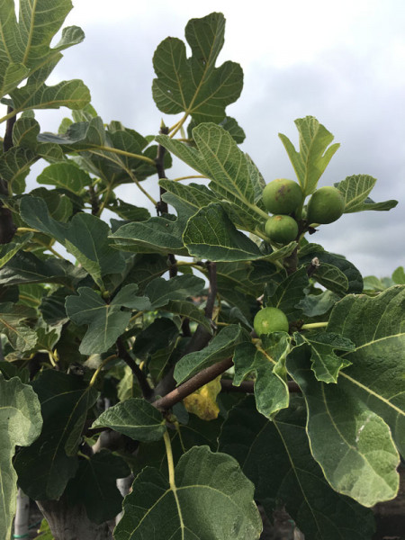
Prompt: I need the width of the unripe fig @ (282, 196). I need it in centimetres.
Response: 3.6

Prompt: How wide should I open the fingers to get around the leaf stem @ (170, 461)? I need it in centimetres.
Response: 0.6

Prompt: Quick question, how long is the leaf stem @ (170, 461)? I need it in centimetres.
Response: 7.6

